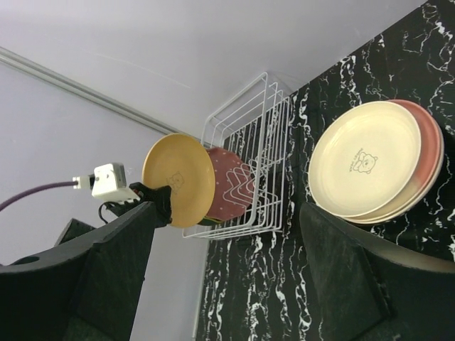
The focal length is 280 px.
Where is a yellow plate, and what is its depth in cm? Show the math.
Position in the image: (178, 163)
Edge pixels: (157, 141), (206, 213)
Size in the image = √((206 − 157)² + (213 − 141)²) = 87 px
Real size ≈ 18.9 cm
Depth = focal length × real size ÷ size in the image = 280 × 18.9 ÷ 87 = 60.8 cm
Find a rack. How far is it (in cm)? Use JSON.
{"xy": [250, 126], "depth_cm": 90.7}
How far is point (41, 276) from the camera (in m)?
0.060
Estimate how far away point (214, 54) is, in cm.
68.7
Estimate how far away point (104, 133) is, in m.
0.862
